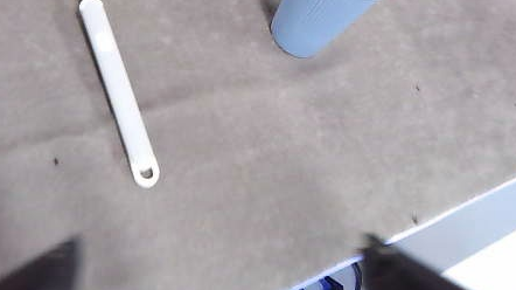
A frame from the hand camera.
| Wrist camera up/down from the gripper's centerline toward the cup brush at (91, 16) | up |
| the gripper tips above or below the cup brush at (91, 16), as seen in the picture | below |
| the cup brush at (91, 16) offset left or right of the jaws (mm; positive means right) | -106 |
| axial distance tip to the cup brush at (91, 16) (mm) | 327 |
